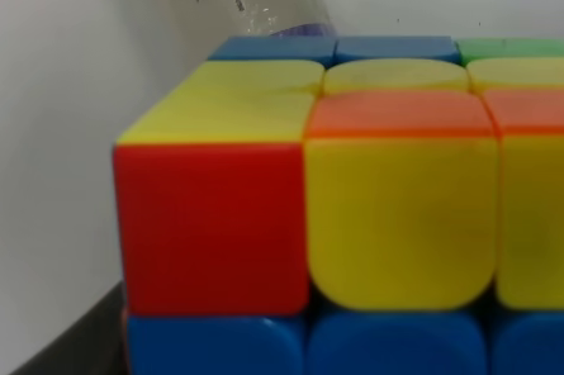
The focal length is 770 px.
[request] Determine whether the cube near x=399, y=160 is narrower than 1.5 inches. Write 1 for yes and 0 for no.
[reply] 1
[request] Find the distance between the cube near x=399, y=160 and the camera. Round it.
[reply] About 0.07 meters from the camera.
